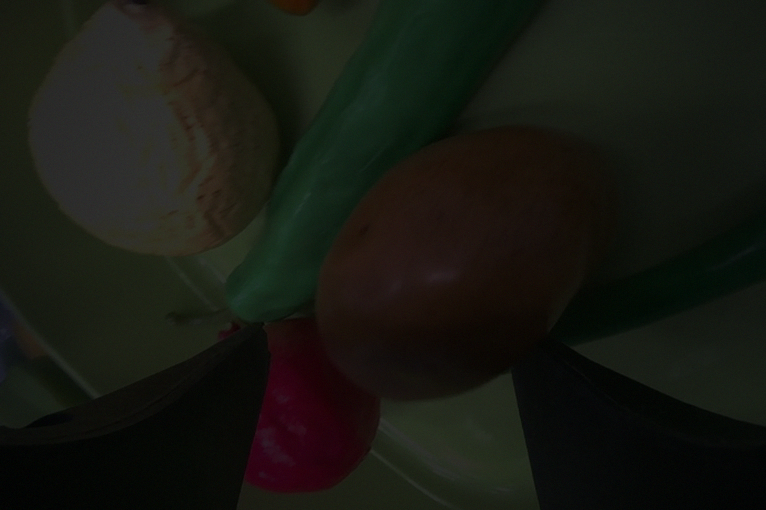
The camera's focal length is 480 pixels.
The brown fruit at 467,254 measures 5cm across.
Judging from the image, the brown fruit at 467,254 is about 8cm long.
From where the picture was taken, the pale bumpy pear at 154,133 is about 13cm away.
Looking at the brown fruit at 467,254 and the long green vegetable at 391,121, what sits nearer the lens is the brown fruit.
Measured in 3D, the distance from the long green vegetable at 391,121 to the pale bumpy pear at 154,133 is 6cm.
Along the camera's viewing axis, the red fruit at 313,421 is 18cm out.
